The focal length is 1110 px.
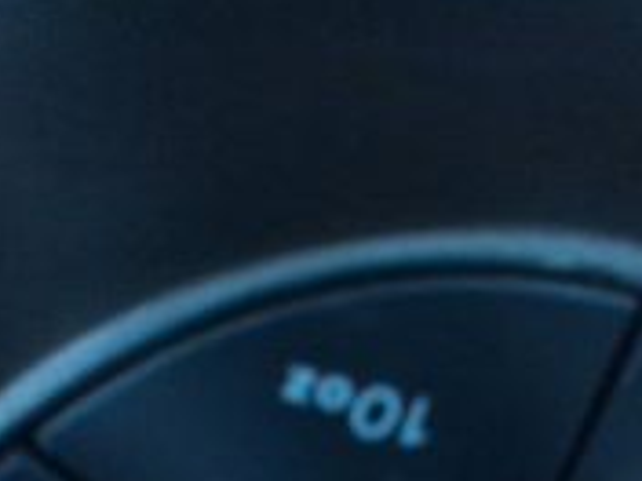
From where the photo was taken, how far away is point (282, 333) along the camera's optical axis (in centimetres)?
5.6

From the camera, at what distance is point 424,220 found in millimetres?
55

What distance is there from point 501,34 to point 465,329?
15 mm

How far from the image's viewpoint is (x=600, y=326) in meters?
0.058

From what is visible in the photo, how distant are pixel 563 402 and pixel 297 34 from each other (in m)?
0.024

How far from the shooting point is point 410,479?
0.060m

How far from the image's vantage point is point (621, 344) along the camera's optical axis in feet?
0.192

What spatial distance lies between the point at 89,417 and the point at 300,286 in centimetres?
1.2

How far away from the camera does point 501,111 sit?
0.054 m

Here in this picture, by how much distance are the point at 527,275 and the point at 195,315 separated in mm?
17

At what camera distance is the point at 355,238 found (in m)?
0.055

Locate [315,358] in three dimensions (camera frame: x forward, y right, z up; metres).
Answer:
(0.056, 0.000, -0.006)

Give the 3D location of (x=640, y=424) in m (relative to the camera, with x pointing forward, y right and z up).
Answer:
(0.060, 0.018, -0.010)

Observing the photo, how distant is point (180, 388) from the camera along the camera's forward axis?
56 mm

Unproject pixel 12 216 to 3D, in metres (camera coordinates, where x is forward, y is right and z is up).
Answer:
(0.053, -0.014, 0.001)

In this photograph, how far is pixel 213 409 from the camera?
0.186ft

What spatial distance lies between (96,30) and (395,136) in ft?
0.047
